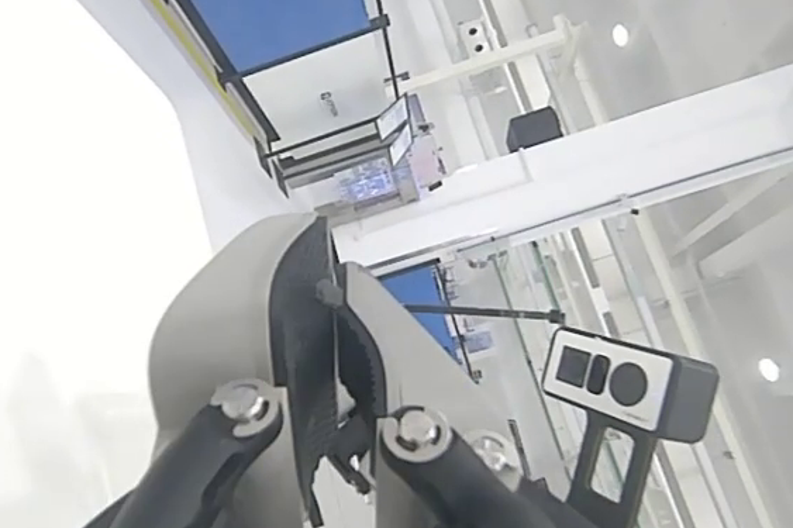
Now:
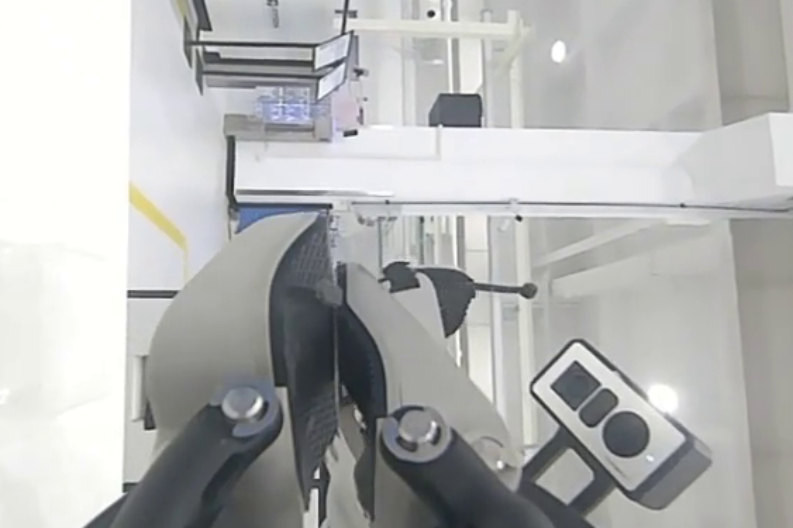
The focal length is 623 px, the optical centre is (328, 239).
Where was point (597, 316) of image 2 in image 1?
[765, 285]
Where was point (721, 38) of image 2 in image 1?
out of view
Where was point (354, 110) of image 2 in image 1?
[433, 163]
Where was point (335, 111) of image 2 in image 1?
[416, 171]
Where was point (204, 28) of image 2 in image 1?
[274, 140]
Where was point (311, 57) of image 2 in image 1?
[376, 129]
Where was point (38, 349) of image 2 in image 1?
hidden
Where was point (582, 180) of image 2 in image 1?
[694, 151]
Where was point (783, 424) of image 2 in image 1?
out of view
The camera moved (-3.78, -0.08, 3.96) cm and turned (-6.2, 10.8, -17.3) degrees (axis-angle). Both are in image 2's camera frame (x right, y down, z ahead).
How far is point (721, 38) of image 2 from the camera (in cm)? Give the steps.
Match in image 1: out of view, so can't triangulate
Depth by eye ≈ 366.7 cm
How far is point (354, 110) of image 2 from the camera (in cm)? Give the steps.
Match in image 1: (433, 163)
Lens distortion: small
Without the rotation = (433, 163) rotated by (6.2, -10.8, 17.3) degrees = (345, 114)
Disparity in x = 345 - 354 = -9 px, too small to triangulate
Depth by eye ≈ 348.9 cm
